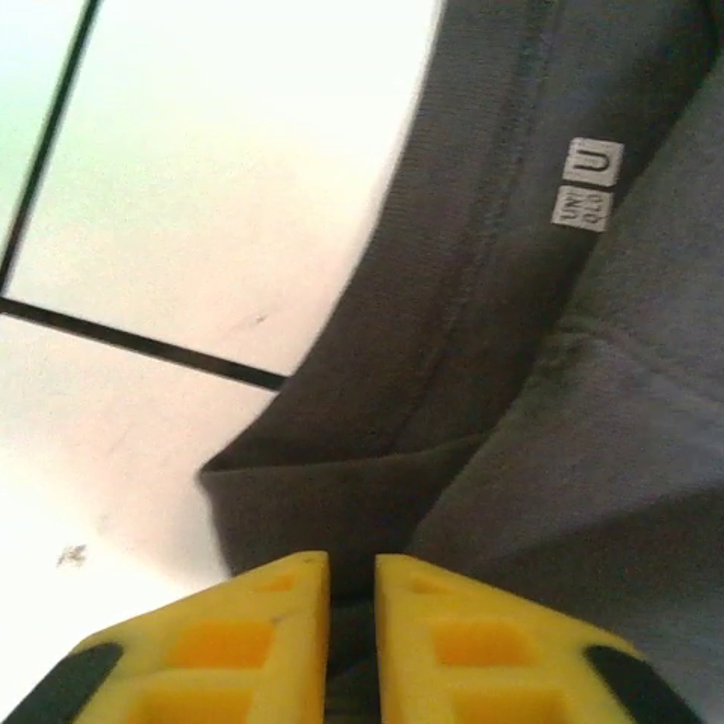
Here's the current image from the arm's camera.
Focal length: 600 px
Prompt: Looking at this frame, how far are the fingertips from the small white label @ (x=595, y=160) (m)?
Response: 0.098 m

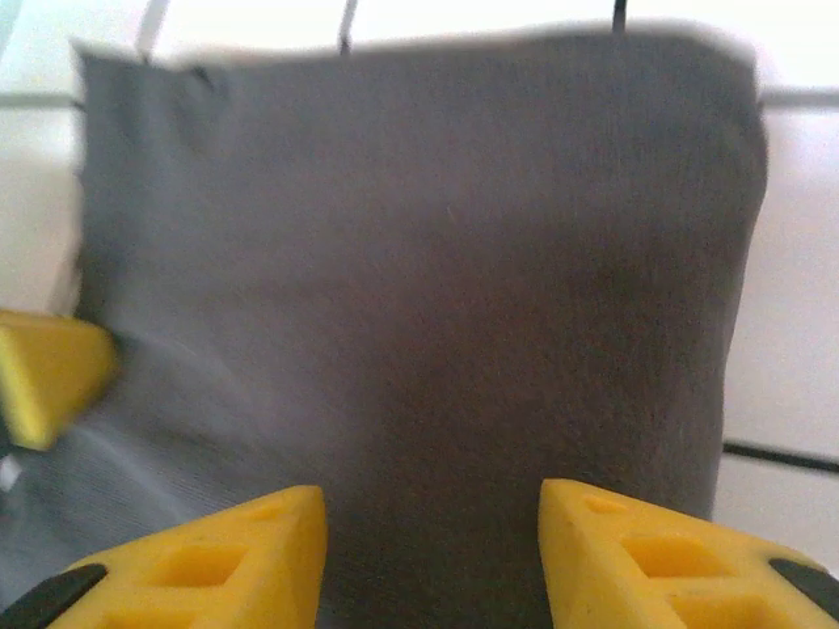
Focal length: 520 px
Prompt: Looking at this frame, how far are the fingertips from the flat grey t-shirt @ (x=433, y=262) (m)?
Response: 0.065 m

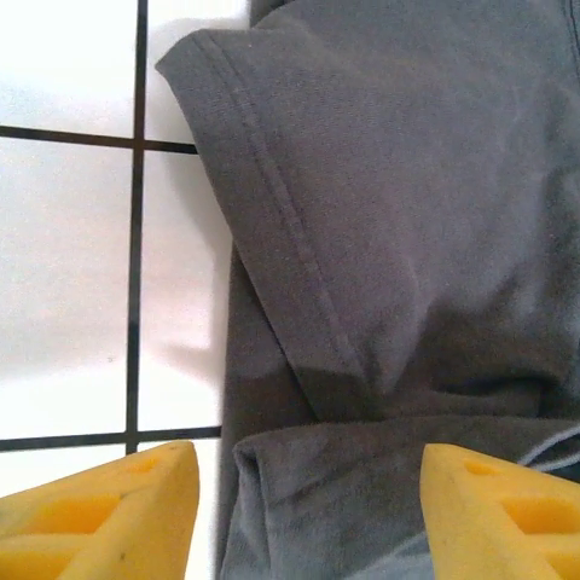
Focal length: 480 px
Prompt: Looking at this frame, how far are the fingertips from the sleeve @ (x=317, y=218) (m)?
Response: 0.090 m

